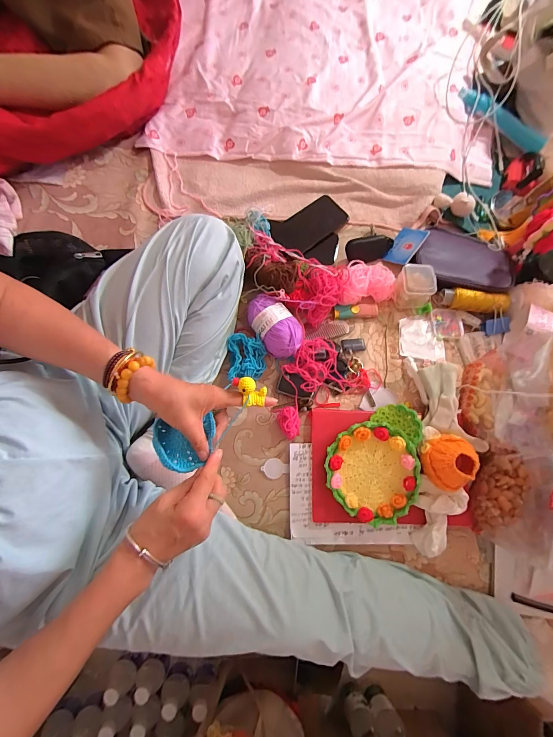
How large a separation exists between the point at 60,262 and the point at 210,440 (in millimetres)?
419

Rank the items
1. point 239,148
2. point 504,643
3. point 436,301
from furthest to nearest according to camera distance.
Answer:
point 239,148 > point 436,301 > point 504,643

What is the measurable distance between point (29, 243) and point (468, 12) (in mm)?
1133

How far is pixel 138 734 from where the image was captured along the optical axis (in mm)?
686

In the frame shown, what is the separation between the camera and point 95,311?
456mm

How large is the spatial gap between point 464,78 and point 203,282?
78.7 cm

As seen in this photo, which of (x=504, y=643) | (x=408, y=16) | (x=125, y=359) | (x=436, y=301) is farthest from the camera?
(x=408, y=16)

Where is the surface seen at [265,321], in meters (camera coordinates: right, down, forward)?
(-0.018, -0.078, 0.529)

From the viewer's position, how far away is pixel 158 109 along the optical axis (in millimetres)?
662

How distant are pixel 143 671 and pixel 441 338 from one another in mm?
1029

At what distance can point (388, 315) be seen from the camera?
60.0 cm

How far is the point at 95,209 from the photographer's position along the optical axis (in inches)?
24.36

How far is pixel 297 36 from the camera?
0.732m

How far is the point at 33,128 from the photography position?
539 mm

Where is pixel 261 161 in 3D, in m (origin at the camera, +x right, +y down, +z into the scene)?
(-0.032, -0.431, 0.663)

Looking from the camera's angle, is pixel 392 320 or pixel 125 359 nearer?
pixel 125 359

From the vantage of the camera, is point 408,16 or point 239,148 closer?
point 239,148

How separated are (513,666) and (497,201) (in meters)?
0.836

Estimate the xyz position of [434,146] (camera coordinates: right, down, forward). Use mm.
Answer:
(326, -457, 656)

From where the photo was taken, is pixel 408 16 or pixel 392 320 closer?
pixel 392 320

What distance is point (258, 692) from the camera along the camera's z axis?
75.0 centimetres

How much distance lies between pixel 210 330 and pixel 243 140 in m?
0.450

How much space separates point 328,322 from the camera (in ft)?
1.954
